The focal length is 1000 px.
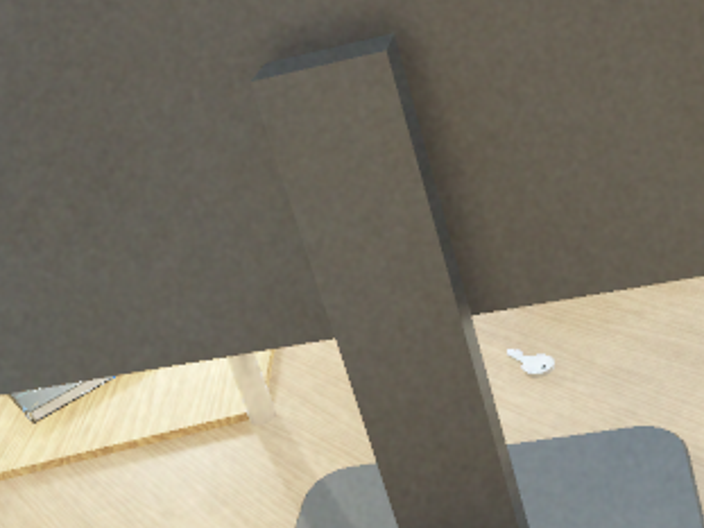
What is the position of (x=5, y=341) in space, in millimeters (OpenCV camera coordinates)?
(-166, 36, 495)

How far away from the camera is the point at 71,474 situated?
71.2 centimetres

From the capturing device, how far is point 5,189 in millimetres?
455

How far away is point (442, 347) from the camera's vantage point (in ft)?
1.400

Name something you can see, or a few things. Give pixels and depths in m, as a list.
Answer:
- monitor (435, 16): 0.386 m

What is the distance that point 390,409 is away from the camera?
446 mm

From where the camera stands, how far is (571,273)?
16.93 inches

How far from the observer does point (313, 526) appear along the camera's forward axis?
57.2 cm

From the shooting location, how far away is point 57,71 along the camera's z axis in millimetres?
424

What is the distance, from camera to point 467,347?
425 millimetres
